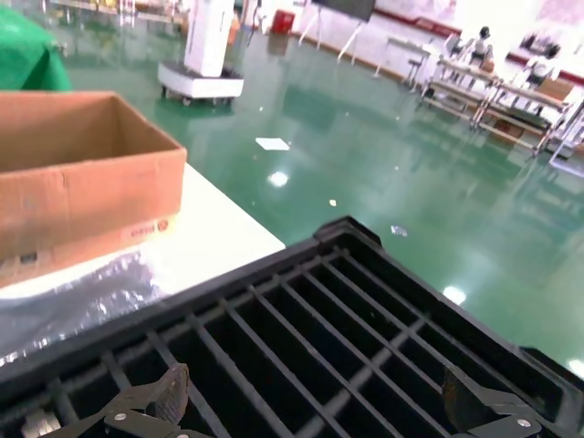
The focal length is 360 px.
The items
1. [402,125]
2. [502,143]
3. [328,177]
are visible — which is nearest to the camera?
[328,177]

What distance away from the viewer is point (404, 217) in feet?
8.238

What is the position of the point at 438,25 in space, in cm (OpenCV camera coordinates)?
(234.9, -319.1, 575.4)

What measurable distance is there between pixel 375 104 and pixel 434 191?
7.669ft

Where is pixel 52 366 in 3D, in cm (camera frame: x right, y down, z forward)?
(-17.6, 10.6, 25.8)

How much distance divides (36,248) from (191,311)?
0.260m

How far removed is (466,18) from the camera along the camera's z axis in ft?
18.141

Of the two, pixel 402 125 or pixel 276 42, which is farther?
pixel 276 42

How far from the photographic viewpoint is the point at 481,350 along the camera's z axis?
411 mm

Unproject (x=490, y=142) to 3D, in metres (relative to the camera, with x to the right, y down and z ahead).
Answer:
(2.816, -1.125, 5.083)

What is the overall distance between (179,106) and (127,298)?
283.8 cm

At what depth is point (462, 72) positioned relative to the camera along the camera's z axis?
5.422m

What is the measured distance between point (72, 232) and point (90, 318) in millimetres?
120

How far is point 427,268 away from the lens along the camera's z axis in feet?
6.822

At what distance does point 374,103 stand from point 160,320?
5.145m

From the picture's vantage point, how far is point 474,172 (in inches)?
149.15

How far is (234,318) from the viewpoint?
365 millimetres

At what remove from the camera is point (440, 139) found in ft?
14.762

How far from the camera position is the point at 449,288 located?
6.509 feet

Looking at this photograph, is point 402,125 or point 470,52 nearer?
point 402,125

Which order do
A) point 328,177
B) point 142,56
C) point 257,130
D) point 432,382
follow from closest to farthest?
point 432,382
point 328,177
point 257,130
point 142,56

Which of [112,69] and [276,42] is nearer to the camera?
[112,69]

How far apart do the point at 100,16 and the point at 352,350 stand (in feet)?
19.323
